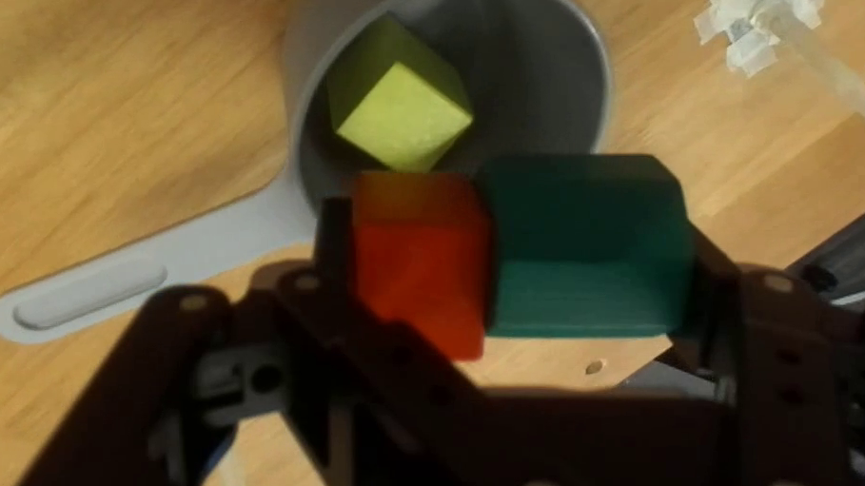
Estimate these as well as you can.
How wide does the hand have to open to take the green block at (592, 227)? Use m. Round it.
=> Close to 0.04 metres.
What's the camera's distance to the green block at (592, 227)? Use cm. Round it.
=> It's about 14 centimetres away.
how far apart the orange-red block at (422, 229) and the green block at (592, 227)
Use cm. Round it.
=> Approximately 3 centimetres.
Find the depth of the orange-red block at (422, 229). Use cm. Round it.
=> Roughly 14 centimetres.
